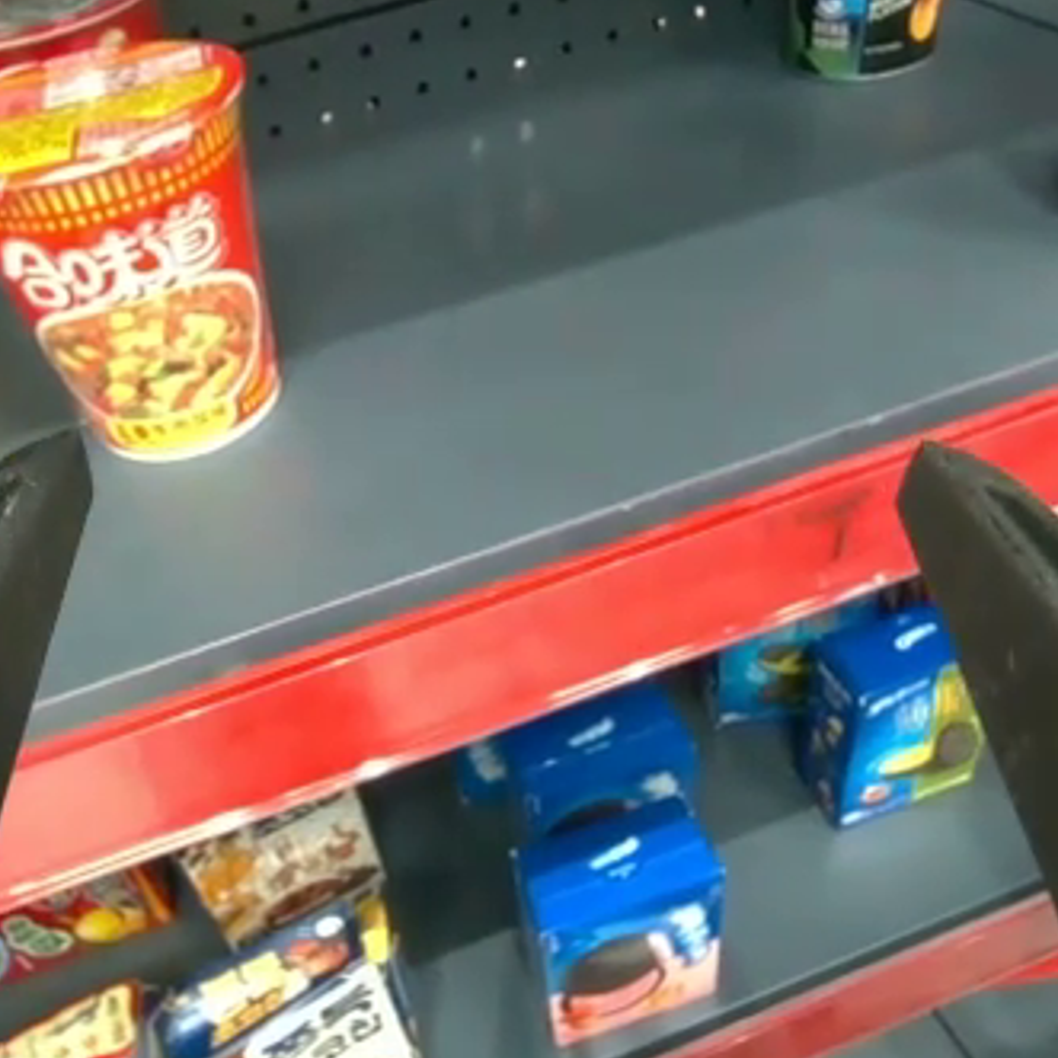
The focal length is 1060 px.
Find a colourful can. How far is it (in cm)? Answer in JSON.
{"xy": [81, 164], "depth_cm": 26.1}
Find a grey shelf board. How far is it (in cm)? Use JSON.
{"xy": [656, 282], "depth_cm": 37.8}
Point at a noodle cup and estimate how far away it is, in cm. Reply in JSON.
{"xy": [23, 17], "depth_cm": 36.5}
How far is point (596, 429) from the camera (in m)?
0.321
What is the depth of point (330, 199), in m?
0.462
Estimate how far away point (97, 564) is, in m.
0.307
